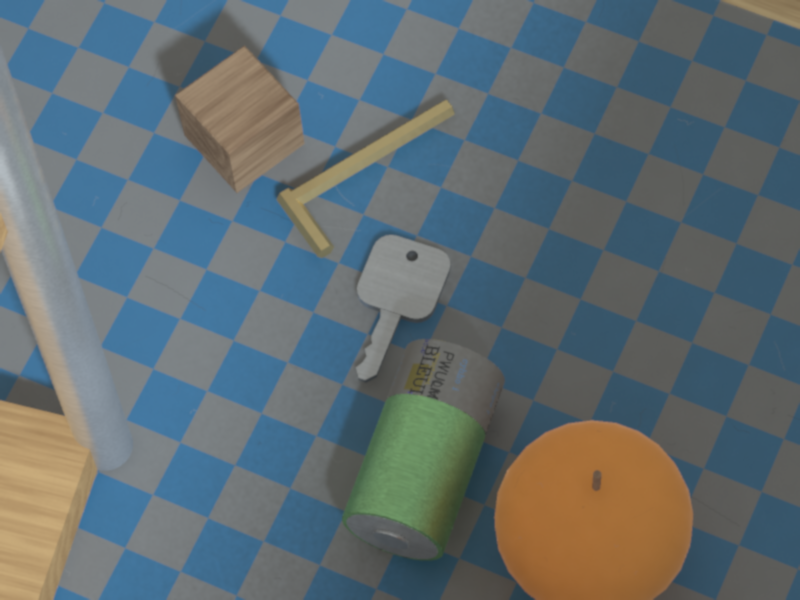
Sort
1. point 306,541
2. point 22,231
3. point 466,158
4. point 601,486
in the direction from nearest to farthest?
point 22,231, point 601,486, point 306,541, point 466,158

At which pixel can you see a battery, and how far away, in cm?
(424, 449), 81.2 cm

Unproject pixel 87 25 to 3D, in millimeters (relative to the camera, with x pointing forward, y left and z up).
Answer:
(919, 108, 95)

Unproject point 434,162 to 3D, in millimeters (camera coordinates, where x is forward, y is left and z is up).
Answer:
(891, -12, 46)

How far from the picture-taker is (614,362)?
2.815 ft

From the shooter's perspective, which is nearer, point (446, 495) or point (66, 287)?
point (66, 287)

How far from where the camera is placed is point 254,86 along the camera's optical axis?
873 mm

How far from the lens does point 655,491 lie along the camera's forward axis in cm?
78.5

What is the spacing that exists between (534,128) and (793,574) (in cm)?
17.6

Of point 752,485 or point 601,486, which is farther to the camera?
point 752,485

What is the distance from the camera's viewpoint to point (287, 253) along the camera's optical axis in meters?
0.879

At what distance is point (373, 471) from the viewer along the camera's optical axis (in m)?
0.813

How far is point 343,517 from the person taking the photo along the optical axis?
81.7 centimetres

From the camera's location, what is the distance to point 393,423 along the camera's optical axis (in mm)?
819

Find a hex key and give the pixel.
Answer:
[348, 169]

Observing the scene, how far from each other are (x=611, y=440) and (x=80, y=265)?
0.647 ft

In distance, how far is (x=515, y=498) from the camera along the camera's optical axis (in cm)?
79.1

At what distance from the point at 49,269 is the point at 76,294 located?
0.083 feet

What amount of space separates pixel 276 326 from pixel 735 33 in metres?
0.188
